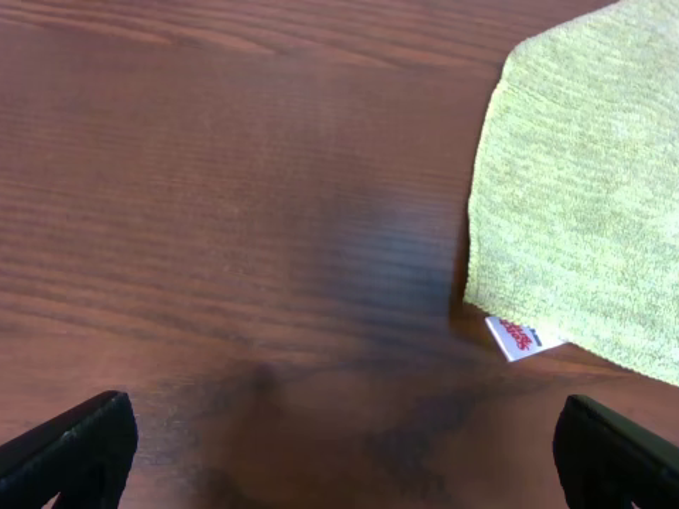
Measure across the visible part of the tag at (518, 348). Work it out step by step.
Actual size: about 1.6 cm
Opposite edges: (515, 360), (526, 326)
Size in the image = sqrt((526 - 515)^2 + (360 - 326)^2) = 36 px
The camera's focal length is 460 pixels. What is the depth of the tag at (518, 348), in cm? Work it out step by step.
Distance from the camera = focal length * actual size / size in the image = 460 * 1.6 / 36 = 20.4 cm
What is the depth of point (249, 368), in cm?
18.3
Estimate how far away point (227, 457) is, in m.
0.166
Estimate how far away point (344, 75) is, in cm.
27.0
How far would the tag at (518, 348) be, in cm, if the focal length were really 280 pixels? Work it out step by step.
Distance from the camera = focal length * actual size / size in the image = 280 * 1.6 / 36 = 12.4 cm
